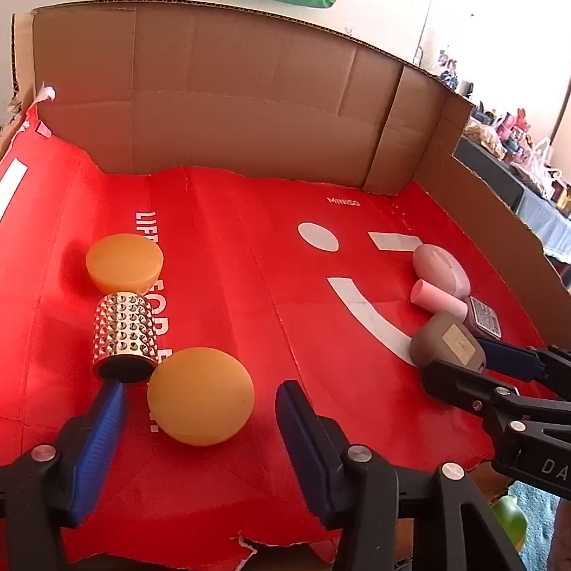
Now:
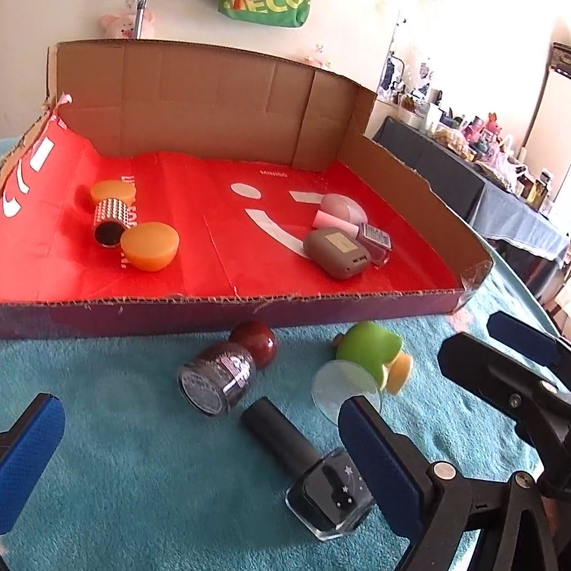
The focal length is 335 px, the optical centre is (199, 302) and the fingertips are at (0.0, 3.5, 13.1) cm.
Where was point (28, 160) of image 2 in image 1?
out of view
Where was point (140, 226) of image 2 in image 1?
[176, 357]
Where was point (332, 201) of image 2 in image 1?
[432, 261]
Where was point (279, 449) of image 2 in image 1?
out of view
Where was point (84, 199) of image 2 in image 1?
[77, 272]
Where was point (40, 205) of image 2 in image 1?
out of view
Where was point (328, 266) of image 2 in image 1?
[452, 393]
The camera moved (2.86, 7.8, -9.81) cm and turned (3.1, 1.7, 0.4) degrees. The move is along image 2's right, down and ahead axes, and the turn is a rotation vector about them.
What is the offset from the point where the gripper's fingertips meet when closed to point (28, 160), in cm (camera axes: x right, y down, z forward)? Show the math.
Same point in image 1: out of view, so can't triangulate
Depth ~ 21.4 cm
Right of the camera ~ -13.0 cm
Down from the camera ~ -10.8 cm
From the fingertips = (right, down, depth) - fingertips = (-13.0, -10.8, 21.4) - (0.0, 3.5, 13.1) = (-13.0, -14.3, 8.3) cm
Between the fingers? no
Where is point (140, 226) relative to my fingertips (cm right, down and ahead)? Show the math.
Same point in image 1: (176, 357)
Lens distortion: small
With the camera's turn undone = (176, 357) rotated by (-3.1, -1.7, -0.4) degrees = (166, 376)
Parallax in y = 376 - 226 = 150 px
Pixels from centre = 376 - 302 = 74 px
Depth = (focal length * move down - pixels from centre * move ahead) / parallax = (335 * 7.8 - 74 * (-9.81)) / 150 = (2613 - (-725.94)) / 150 = 3338.94 / 150 = 22.3 cm
Right of the camera ~ -4.1 cm
Down from the camera ~ -5.3 cm
From the fingertips = (right, down, depth) - fingertips = (-4.1, -5.3, 22.3) - (0.0, 3.5, 13.1) = (-4.1, -8.8, 9.2) cm
Between the fingers? no
